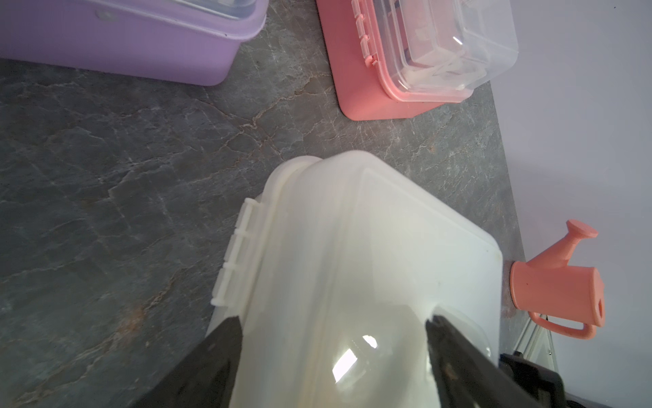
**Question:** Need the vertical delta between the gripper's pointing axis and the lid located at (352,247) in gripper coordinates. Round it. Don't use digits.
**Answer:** Up three centimetres

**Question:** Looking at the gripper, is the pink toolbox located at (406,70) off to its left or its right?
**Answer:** Right

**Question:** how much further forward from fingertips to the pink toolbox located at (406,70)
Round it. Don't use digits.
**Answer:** Sixteen centimetres

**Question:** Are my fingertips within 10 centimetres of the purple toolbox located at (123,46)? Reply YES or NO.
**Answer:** NO

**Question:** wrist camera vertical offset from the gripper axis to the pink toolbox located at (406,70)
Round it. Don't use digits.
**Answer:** Up nine centimetres

